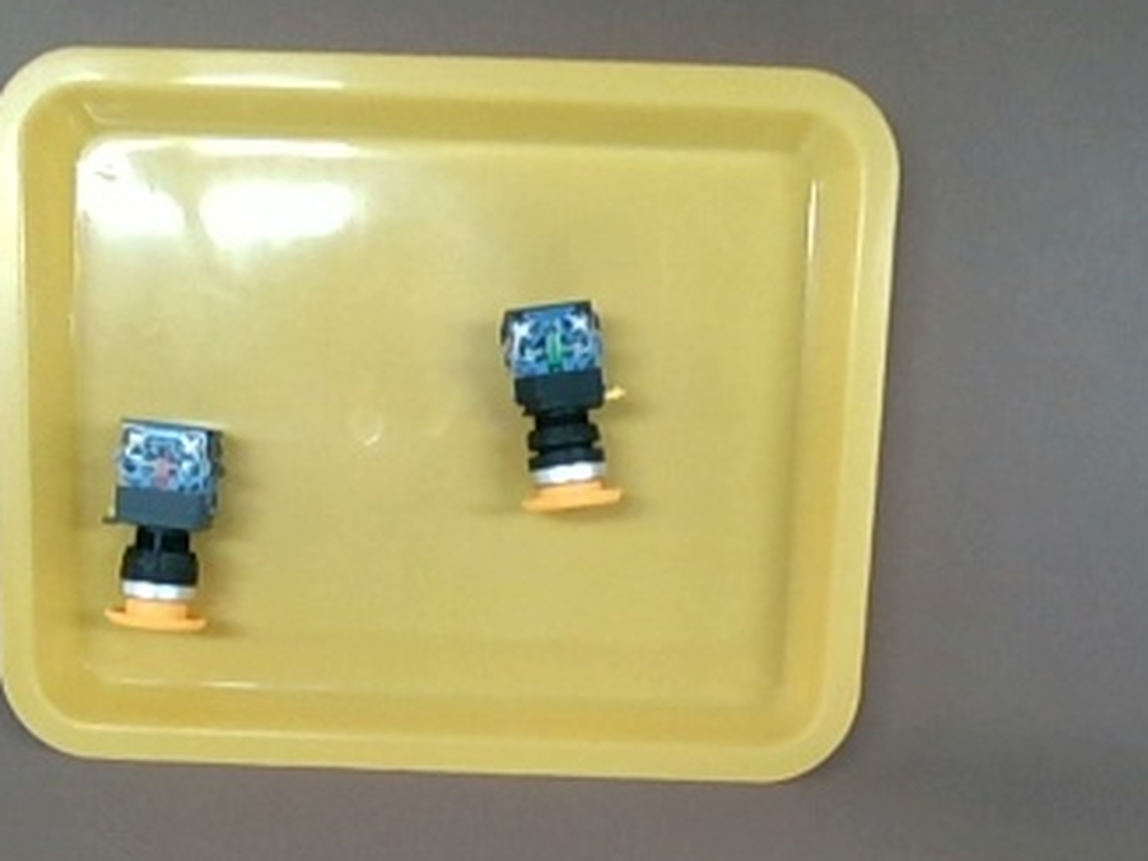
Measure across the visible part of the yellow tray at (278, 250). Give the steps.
Physical span ≈ 26.4 cm
Opposite edges: (421, 769), (445, 62)
Span in the image = √((445 − 421)² + (769 − 62)²) = 707 px
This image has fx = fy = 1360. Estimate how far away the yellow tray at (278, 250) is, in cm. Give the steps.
Depth = focal length × physical span ÷ span in the image = 1360 × 26.4 ÷ 707 = 50.8 cm
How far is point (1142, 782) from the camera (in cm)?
55.2
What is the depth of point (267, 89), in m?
0.490
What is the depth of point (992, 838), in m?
0.557
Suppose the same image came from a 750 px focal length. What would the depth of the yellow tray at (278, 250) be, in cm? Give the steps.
Depth = focal length × physical span ÷ span in the image = 750 × 26.4 ÷ 707 = 28.0 cm
